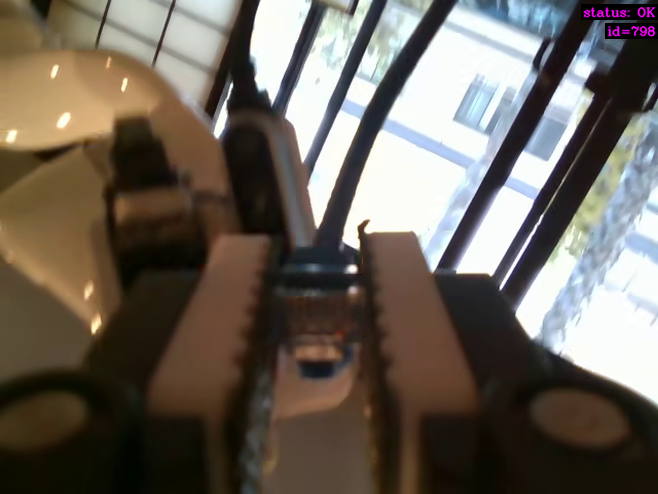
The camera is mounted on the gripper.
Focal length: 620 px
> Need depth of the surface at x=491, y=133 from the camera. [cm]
Close to 286.7 cm.
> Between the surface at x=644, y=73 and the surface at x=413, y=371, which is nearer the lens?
It looks like the surface at x=413, y=371 is nearer.
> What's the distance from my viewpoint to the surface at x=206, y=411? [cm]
7.1 cm.
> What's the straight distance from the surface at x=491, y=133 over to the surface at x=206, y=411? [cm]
roughly 295.2 cm
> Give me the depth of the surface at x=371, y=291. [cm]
Looks like 9.7 cm.
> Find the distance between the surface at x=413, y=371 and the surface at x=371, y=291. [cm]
Straight line: 2.1 cm.
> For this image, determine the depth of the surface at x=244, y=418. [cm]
7.7 cm from the camera.
